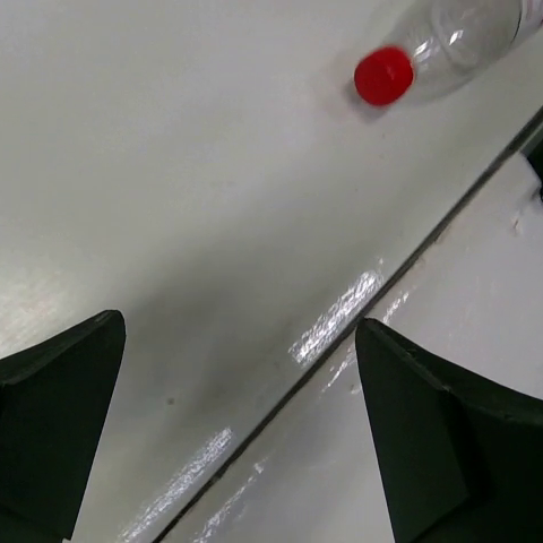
Q1. In the approach direction, what's the distance between the fingertips and the red cap located at 385,74 in centimeters?
A1. The red cap located at 385,74 is 16.5 cm ahead.

Q2. Left or right of the gripper: the red cap located at 385,74?
A2. Right for the red cap located at 385,74.

